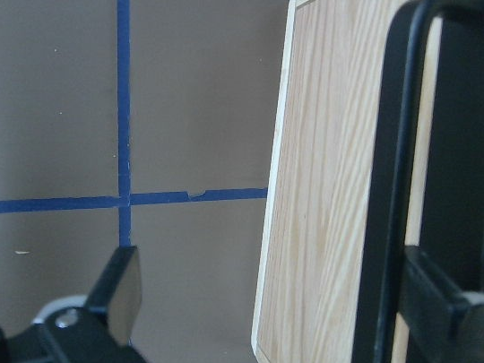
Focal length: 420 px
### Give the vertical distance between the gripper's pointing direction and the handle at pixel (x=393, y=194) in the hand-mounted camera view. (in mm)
Approximately 32 mm up.

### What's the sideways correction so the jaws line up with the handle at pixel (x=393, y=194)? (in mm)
About 39 mm to the right, I think.

